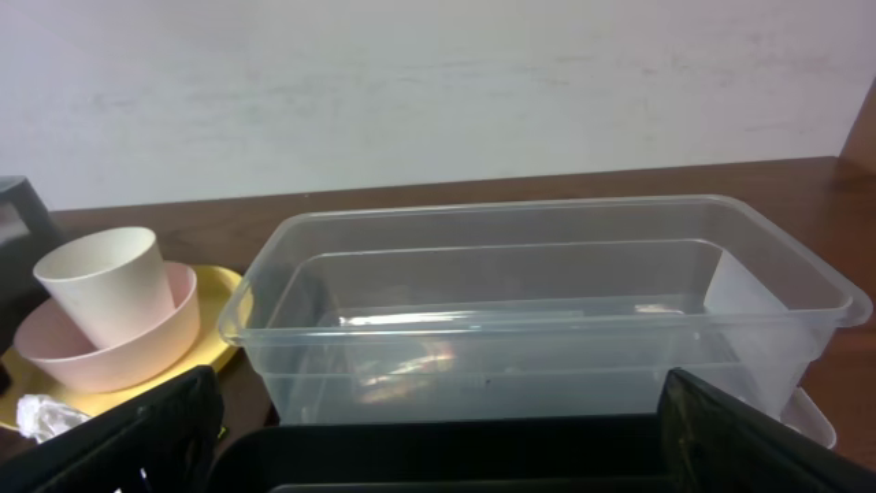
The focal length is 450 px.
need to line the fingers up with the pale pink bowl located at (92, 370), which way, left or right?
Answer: left
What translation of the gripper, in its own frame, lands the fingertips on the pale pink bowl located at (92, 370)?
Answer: 22.8 centimetres to the left, 12.7 centimetres down, 15.8 centimetres forward
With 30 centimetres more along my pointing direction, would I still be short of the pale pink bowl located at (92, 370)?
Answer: no
